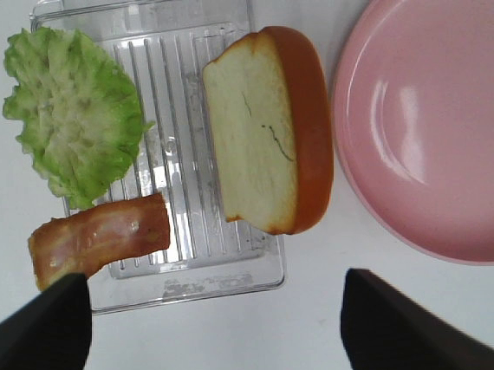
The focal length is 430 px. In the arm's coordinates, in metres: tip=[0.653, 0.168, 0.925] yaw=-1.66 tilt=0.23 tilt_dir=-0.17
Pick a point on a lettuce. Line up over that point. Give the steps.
Lettuce: at (74, 121)
Going straight down, the gripper lands at: (205, 197)
Gap right in the image ≈ -0.086 m
Gap up in the image ≈ 0.053 m
Image right, in the arm's axes = (cos(yaw), sin(yaw)) = (cos(-1.66), sin(-1.66)) = (-0.089, -0.996)
Image up, in the arm's axes = (-sin(yaw), cos(yaw)) = (0.996, -0.089)
Move = gap right · image right + gap up · image up = -0.086 · (-0.089, -0.996) + 0.053 · (0.996, -0.089) = (0.060, 0.081) m
Target = tip + move = (0.653, 0.168) + (0.060, 0.081) = (0.713, 0.249) m
Distance to move = √(0.060² + 0.081²) = 0.101 m
Lined up before moving (within 0.02 m)? 0.101 ≥ 0.02, so no
